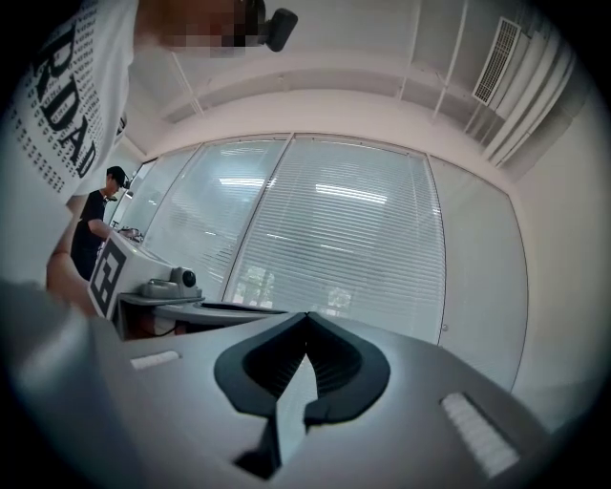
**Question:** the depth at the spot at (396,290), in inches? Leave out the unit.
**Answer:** 22.5

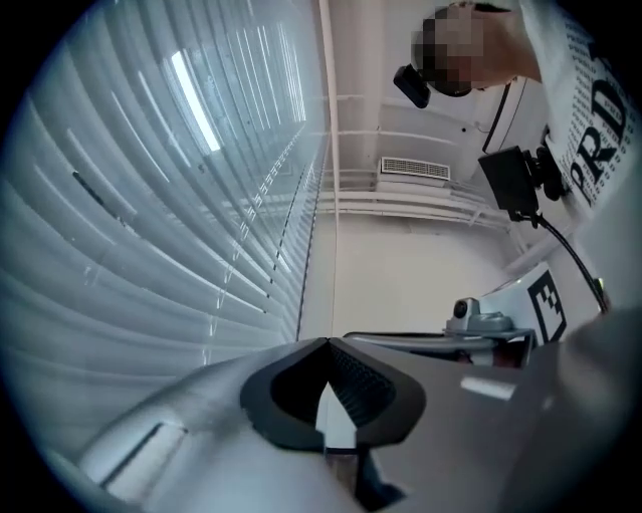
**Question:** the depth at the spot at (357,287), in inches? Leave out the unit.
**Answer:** 67.3

